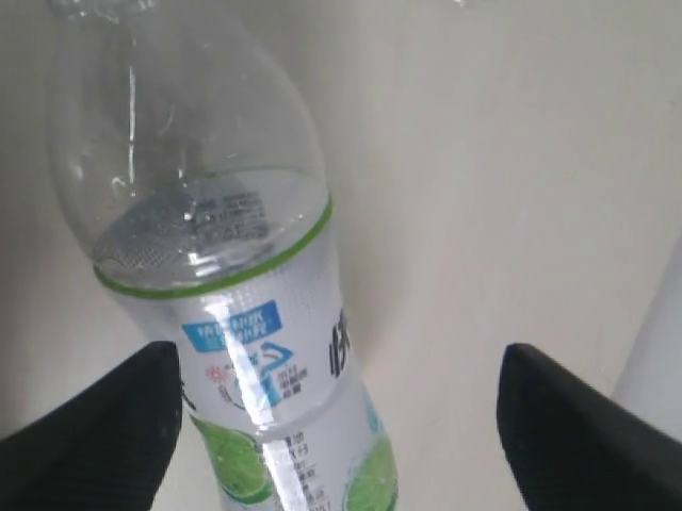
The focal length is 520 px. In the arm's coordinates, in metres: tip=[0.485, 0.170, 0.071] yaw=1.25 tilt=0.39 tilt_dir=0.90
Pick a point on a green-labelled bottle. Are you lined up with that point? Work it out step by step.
Green-labelled bottle: at (256, 319)
Where the gripper would land: (308, 314)
Offset right in the image: about -0.015 m
Offset up in the image: about 0.003 m
Image right, in the arm's axes = (cos(yaw), sin(yaw)) = (cos(1.25), sin(1.25)) = (0.315, 0.949)
Image up, in the arm's axes = (-sin(yaw), cos(yaw)) = (-0.949, 0.315)
Move = offset right * image right + offset up * image up = -0.015 * (0.315, 0.949) + 0.003 * (-0.949, 0.315) = (-0.008, -0.013) m
Target = tip + move = (0.485, 0.170) + (-0.008, -0.013) = (0.477, 0.157) m
Distance to move = sqrt((-0.008)^2 + (-0.013)^2) = 0.015 m
Lined up (within 0.02 m)? 0.015 < 0.02, so yes
